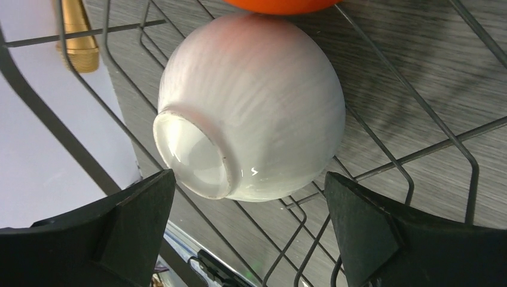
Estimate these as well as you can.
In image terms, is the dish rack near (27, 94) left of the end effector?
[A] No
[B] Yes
B
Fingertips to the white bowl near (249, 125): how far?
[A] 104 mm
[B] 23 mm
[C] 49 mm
C
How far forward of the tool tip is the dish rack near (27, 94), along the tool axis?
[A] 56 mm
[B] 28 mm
A
